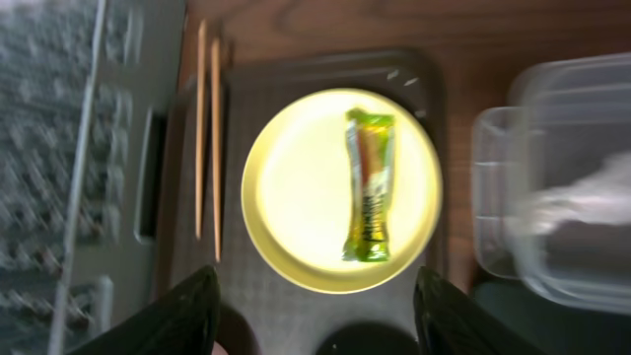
sideways move needed to align with the green snack wrapper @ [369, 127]?
Answer:
right 2.0 in
How far laterally do the gripper fingers have to travel to be aligned with the yellow plate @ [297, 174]?
Answer:
left 0.7 in
What is the depth gap between the gripper fingertips and the green snack wrapper, along the approach direction only?
Answer:
8.5 in
